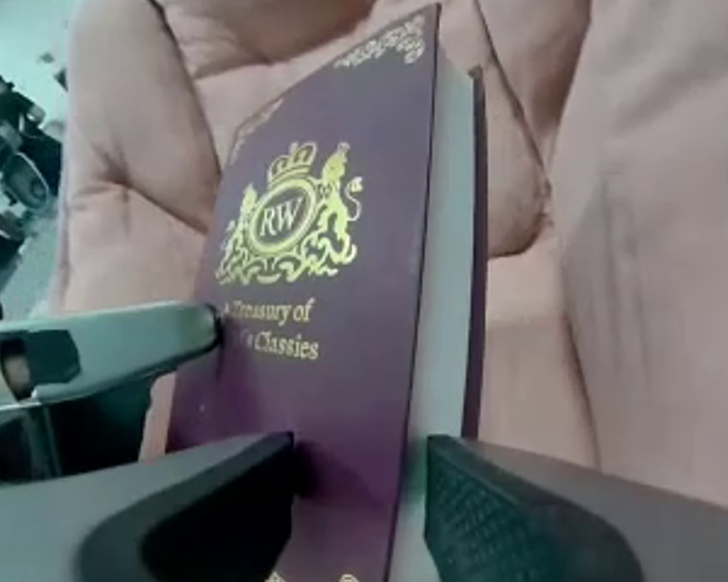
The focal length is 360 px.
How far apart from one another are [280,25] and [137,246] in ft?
0.921

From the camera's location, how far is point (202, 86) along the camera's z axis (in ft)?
1.241

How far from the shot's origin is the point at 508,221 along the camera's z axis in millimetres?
304

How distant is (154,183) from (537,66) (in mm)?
403

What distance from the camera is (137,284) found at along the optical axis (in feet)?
1.120

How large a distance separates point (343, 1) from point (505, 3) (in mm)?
165

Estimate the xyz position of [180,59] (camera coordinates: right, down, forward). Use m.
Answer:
(-0.228, -0.284, 0.375)

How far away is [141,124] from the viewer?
1.182ft

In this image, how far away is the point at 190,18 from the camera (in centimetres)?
32.6

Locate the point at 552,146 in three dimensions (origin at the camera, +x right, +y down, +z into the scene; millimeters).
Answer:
(151, -114, 261)

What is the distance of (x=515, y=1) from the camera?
21.2 centimetres

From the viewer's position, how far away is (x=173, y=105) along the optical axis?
37.3cm

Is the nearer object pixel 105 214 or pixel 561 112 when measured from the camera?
pixel 561 112

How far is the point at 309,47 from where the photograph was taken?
342 mm

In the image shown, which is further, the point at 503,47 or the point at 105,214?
the point at 105,214

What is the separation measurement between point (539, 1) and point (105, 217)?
1.486 feet

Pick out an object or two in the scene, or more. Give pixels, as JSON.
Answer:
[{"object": "book", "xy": [319, 280]}]
